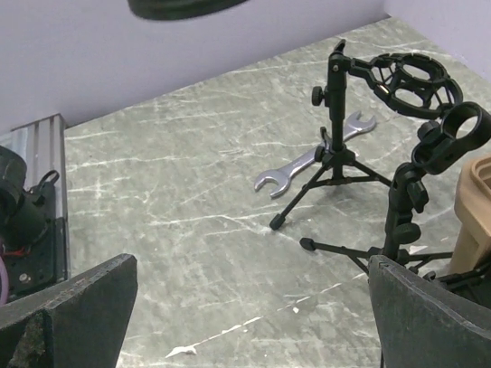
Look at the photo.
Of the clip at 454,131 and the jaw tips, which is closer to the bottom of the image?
the jaw tips
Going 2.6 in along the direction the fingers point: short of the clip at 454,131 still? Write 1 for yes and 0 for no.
1
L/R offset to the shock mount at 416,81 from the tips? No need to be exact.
15 cm to the right
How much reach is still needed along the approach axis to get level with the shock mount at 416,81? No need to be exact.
27 cm
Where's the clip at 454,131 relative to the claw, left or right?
right
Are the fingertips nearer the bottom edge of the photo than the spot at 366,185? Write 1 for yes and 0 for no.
1
